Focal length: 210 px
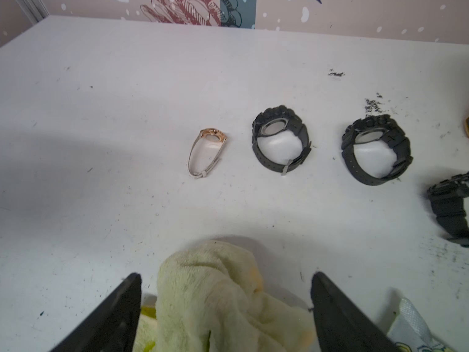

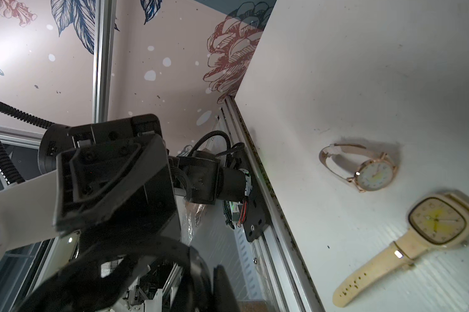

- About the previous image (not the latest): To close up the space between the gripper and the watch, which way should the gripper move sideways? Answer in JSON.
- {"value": "right"}
